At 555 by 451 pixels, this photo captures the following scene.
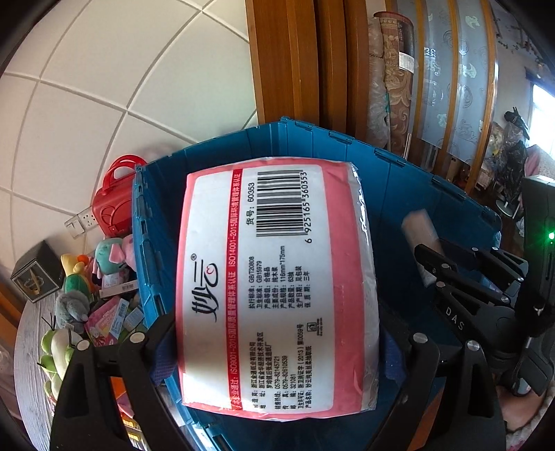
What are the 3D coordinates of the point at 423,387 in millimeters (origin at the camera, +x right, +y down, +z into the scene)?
(46, 48, 42)

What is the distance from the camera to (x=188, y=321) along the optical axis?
82 mm

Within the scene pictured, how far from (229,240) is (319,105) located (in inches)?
30.76

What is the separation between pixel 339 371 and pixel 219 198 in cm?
9.2

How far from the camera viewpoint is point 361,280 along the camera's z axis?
81 millimetres

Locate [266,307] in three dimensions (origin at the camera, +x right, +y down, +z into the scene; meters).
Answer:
(-0.004, 0.029, 0.081)

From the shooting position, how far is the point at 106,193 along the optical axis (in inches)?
18.34

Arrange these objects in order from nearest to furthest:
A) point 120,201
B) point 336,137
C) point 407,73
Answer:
point 336,137 < point 120,201 < point 407,73

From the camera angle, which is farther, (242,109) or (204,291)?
(242,109)

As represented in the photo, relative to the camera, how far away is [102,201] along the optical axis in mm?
462

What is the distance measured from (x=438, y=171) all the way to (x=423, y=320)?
41.58 inches

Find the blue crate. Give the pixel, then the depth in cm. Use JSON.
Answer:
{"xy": [416, 187], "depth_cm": 28.6}

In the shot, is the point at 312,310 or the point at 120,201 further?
the point at 120,201

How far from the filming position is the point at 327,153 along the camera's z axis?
42.7 cm

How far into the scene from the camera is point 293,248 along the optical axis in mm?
87

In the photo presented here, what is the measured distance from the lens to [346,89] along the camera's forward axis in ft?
2.124

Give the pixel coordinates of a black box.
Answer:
[35,277]

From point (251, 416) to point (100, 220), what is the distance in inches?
26.60

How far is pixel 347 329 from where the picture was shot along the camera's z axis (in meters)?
0.076

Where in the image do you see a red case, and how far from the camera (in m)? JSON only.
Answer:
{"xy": [114, 205], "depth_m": 0.481}
